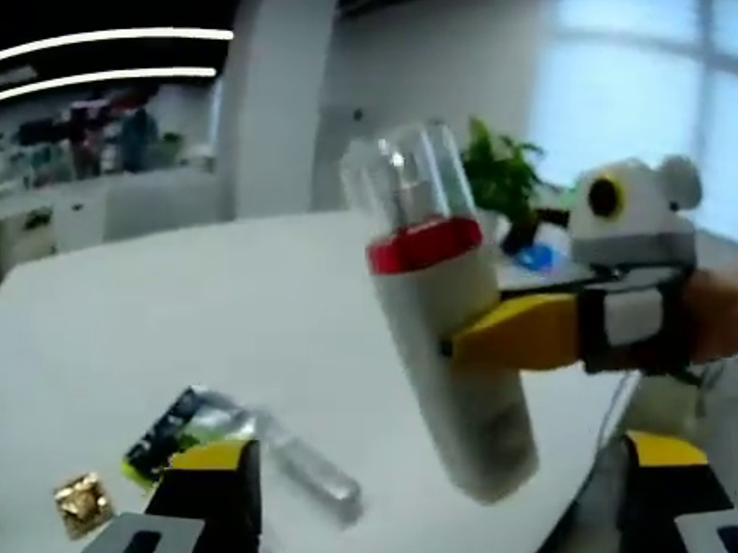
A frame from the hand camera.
Q1. Checking: how far is pixel (x=701, y=250) from my camera right now?
A. 3.1 metres
B. 1.0 metres
C. 1.4 metres
D. 2.1 metres
A1. C. 1.4 metres

Q2. Along the camera's viewing axis, how much farther is pixel (x=283, y=132) than pixel (x=442, y=158)?
A. 4.6 metres
B. 2.6 metres
A2. B. 2.6 metres

Q3. Work out how far pixel (x=233, y=190) is from the camera's viewpoint.
A. 2.6 metres
B. 5.0 metres
C. 1.4 metres
D. 0.7 metres
A3. A. 2.6 metres

Q4. If you measured from the camera, would pixel (x=641, y=180) or pixel (x=194, y=137) be closer?
A. pixel (x=641, y=180)
B. pixel (x=194, y=137)
A4. A. pixel (x=641, y=180)

Q5. Say how far pixel (x=442, y=158) is from pixel (x=233, y=190).
A. 2.8 metres
B. 4.9 metres
C. 8.6 metres
A5. A. 2.8 metres

Q6. What's the camera depth reading for pixel (x=247, y=172)?
A. 4.6 metres
B. 2.6 metres
A6. B. 2.6 metres

